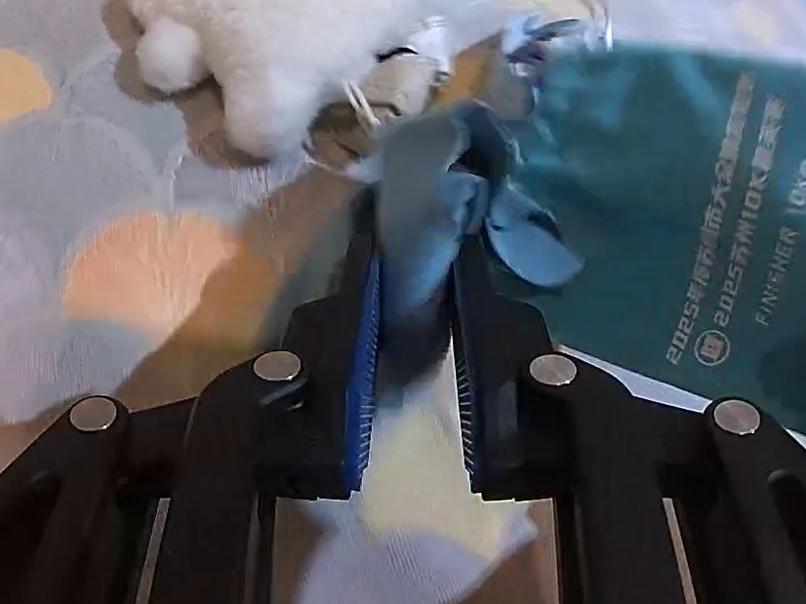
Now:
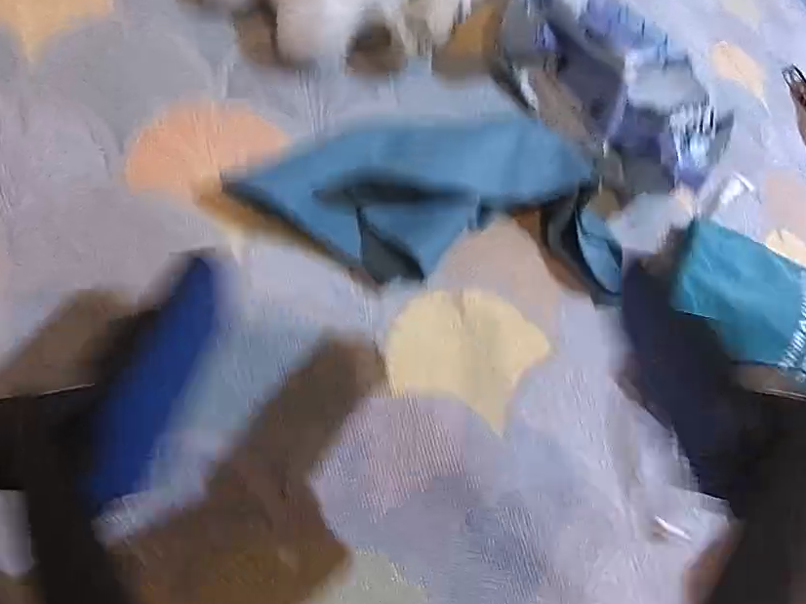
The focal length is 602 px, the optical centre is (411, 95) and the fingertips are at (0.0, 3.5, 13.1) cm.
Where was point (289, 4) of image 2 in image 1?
[233, 93]
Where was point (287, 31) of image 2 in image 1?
[233, 124]
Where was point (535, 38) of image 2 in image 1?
[524, 101]
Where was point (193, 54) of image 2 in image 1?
[137, 152]
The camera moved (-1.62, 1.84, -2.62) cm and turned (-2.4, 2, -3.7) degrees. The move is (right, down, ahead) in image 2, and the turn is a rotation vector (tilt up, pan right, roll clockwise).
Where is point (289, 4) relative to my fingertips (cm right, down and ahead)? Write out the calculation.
Same point in image 1: (233, 93)
Lens distortion: small
Without the rotation = (233, 93) rotated by (2.4, -2, 3.7) degrees = (211, 55)
Disparity in x = 211 − 289 = -78 px
Pixels from centre = 211 − 411 = -200 px
Depth = (focal length × move right − pixels from centre × move ahead) ÷ disparity = (602 × (-1.62) − (-200) × (-2.62)) ÷ (-78) = (-975.24 − 524) ÷ (-78) = -1499.24 ÷ (-78) = 19.2 cm
Right of the camera = (x − centre x) × depth ÷ focal length = (289 − 411) × 19.2 ÷ 602 = -3.9 cm
Down from the camera = (y − centre y) × depth ÷ focal length = (4 − 95) × 19.2 ÷ 602 = -2.9 cm
From the fingertips = (right, down, depth) − fingertips = (-3.9, -2.9, 19.2) − (0.0, 3.5, 13.1) = (-3.9, -6.4, 6.1) cm
Between the fingers? no
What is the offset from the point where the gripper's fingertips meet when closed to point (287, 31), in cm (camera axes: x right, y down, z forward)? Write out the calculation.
Same point in image 1: (233, 124)
Lens distortion: small
Without the rotation = (233, 124) rotated by (2.4, -2, 3.7) degrees = (209, 87)
Disparity in x = 209 − 287 = -78 px
Pixels from centre = 209 − 411 = -202 px
Depth = (focal length × move right − pixels from centre × move ahead) ÷ disparity = (602 × (-1.62) − (-202) × (-2.62)) ÷ (-78) = (-975.24 − 529.24) ÷ (-78) = -1504.48 ÷ (-78) = 19.3 cm
Right of the camera = (x − centre x) × depth ÷ focal length = (287 − 411) × 19.3 ÷ 602 = -4.0 cm
Down from the camera = (y − centre y) × depth ÷ focal length = (31 − 95) × 19.3 ÷ 602 = -2.1 cm
From the fingertips = (right, down, depth) − fingertips = (-4.0, -2.1, 19.3) − (0.0, 3.5, 13.1) = (-4.0, -5.6, 6.2) cm
Between the fingers? no
